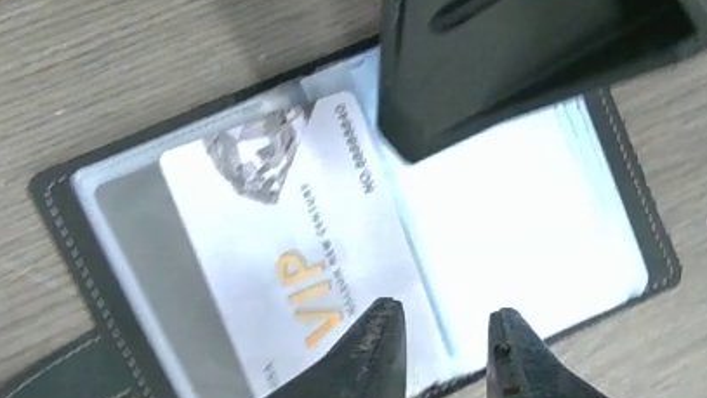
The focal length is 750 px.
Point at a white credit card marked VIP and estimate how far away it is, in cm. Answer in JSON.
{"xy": [284, 202], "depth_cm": 20.2}
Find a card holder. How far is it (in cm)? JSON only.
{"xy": [105, 371], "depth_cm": 19.9}
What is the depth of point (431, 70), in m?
0.153
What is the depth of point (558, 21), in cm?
13.8
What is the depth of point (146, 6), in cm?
19.7
